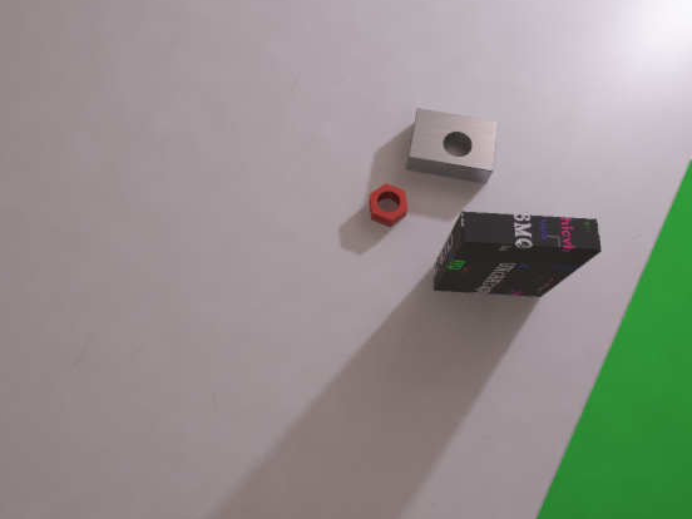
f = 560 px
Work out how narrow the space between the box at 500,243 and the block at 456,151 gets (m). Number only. 0.067
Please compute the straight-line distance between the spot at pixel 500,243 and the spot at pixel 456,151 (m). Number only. 0.141
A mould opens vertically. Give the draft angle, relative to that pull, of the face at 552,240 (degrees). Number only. 89
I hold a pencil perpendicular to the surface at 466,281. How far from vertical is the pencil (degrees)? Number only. 90
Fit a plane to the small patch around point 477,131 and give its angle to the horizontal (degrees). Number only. 0
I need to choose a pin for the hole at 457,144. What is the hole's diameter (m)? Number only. 0.022
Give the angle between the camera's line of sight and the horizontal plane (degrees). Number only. 72
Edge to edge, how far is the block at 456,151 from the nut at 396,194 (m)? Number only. 0.023
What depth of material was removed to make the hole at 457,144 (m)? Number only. 0.014
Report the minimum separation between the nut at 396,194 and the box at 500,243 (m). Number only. 0.041
